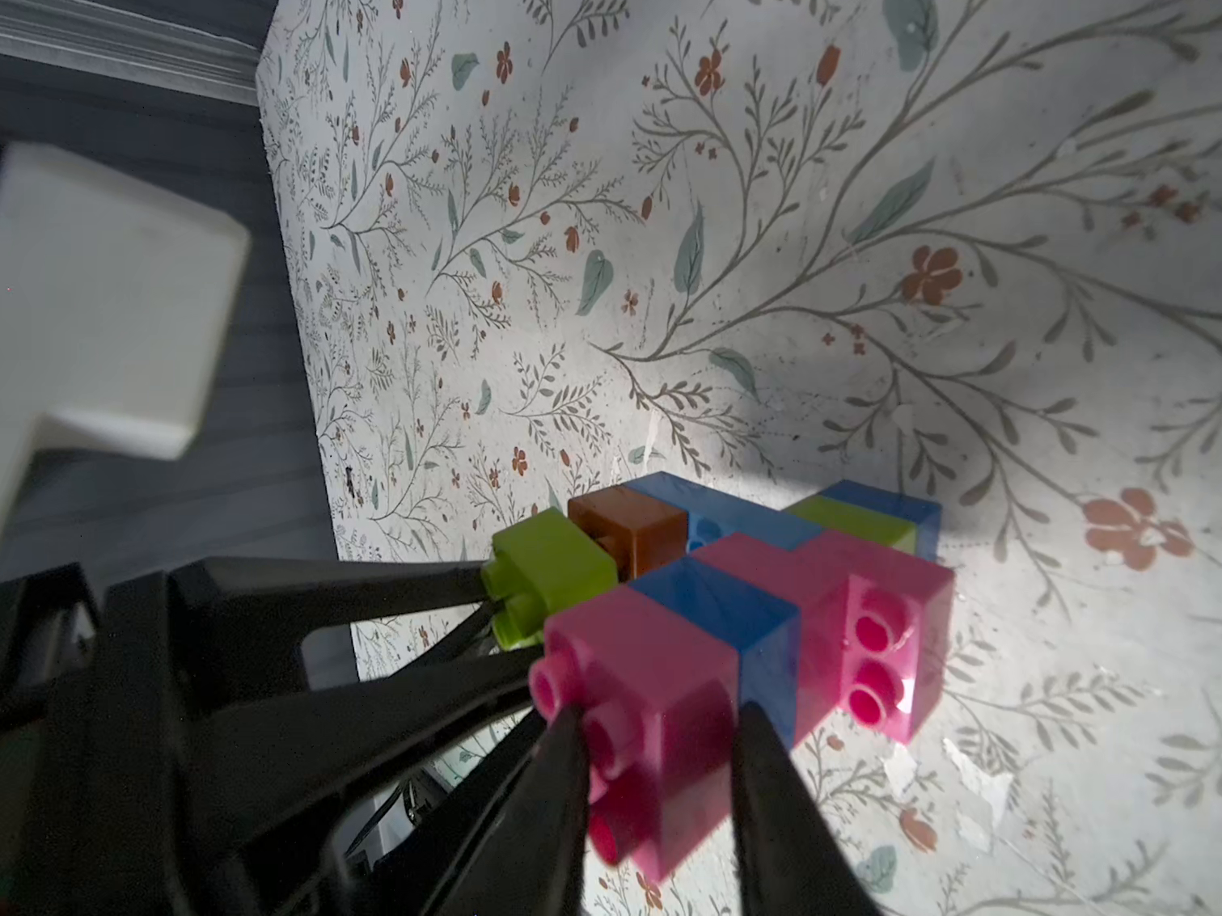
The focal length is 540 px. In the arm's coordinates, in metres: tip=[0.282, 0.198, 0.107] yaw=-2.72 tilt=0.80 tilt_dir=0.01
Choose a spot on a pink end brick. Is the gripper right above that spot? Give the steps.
Pink end brick: at (653, 687)
Where the gripper would land: (673, 730)
Gap right in the image ≈ 0.004 m
Gap up in the image ≈ 0.014 m
Image right, in the arm's axes = (cos(yaw), sin(yaw)) = (cos(-2.72), sin(-2.72)) = (-0.912, -0.409)
Image up, in the arm's axes = (-sin(yaw), cos(yaw)) = (0.409, -0.912)
Move = gap right · image right + gap up · image up = 0.004 · (-0.912, -0.409) + 0.014 · (0.409, -0.912) = (0.002, -0.014) m
New position = tip + move = (0.282, 0.198) + (0.002, -0.014) = (0.284, 0.184) m
Distance to move = √(0.002² + (-0.014)²) = 0.014 m
Lined up (within 0.02 m)? 0.014 < 0.02, so yes
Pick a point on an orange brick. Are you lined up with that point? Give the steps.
Orange brick: at (632, 525)
Where the gripper would land: (673, 730)
Gap right in the image ≈ -0.046 m
Gap up in the image ≈ 0.014 m
Image right, in the arm's axes = (cos(yaw), sin(yaw)) = (cos(-2.72), sin(-2.72)) = (-0.912, -0.409)
Image up, in the arm's axes = (-sin(yaw), cos(yaw)) = (0.409, -0.912)
Move = gap right · image right + gap up · image up = -0.046 · (-0.912, -0.409) + 0.014 · (0.409, -0.912) = (0.048, 0.006) m
New position = tip + move = (0.282, 0.198) + (0.048, 0.006) = (0.330, 0.204) m
Distance to move = √(0.048² + 0.006²) = 0.048 m
Lined up (within 0.02 m)? 0.048 ≥ 0.02, so no
